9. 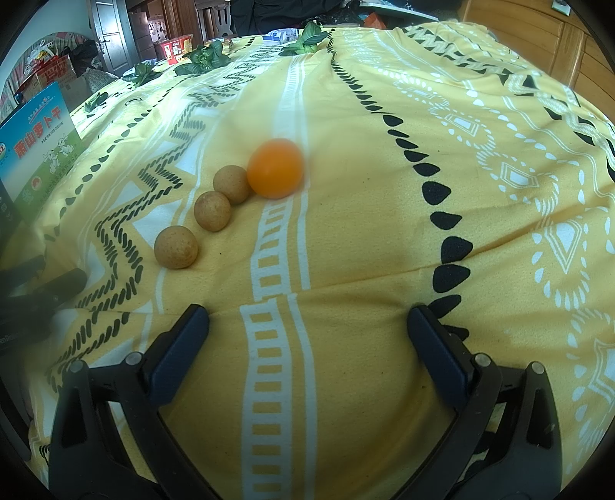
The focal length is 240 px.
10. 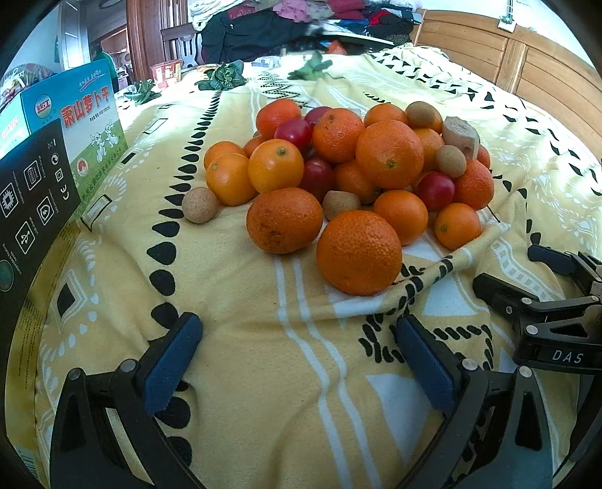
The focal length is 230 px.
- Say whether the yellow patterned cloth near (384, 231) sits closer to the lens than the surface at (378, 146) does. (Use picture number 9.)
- yes
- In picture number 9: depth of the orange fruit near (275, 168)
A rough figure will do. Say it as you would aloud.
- one hundred twenty-three millimetres
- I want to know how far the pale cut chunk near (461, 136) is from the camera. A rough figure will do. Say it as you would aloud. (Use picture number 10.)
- one hundred thirty-one millimetres
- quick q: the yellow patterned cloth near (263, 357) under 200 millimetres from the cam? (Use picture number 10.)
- yes
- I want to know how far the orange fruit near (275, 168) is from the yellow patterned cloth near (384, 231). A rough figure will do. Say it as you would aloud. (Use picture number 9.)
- sixty-six millimetres
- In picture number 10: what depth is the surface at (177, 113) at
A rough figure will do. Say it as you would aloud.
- two hundred sixty-nine millimetres
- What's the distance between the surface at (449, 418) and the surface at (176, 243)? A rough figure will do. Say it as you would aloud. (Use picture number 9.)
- one hundred forty-nine millimetres
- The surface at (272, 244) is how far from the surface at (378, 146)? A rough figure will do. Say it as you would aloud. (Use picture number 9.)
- ninety-six millimetres
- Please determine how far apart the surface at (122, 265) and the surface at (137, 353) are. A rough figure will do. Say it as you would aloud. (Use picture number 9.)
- sixty-nine millimetres
